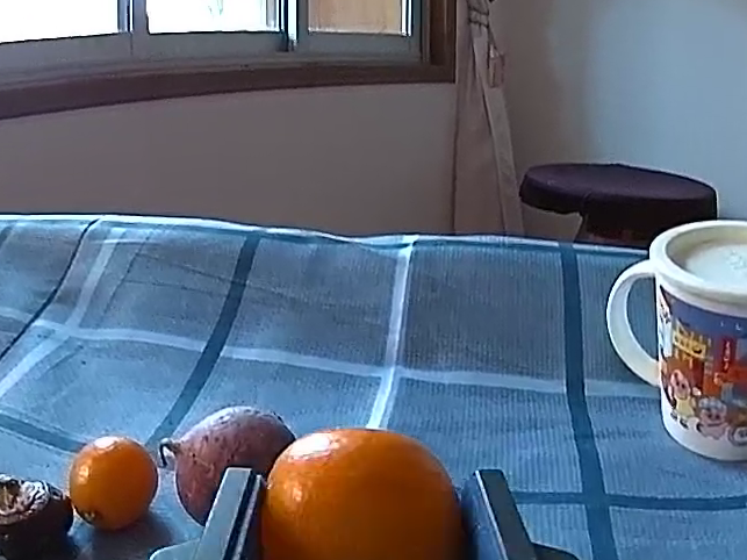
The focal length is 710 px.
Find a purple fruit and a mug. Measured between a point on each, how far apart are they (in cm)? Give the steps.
Purple fruit: at (243, 435), depth ≈ 25.5 cm
Mug: at (740, 293), depth ≈ 27.3 cm
Gap in the image plane ≈ 21.1 cm
Depth gap = 27.3 - 25.5 = 1.8 cm
Straight-line distance = √(gap in the image plane² + depth gap²) = √(21.1² + 1.8²) = 21.2 cm
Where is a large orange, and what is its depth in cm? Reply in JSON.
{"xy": [359, 529], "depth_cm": 10.4}
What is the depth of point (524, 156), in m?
2.610
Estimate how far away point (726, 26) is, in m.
2.000
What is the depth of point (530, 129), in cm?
256.3
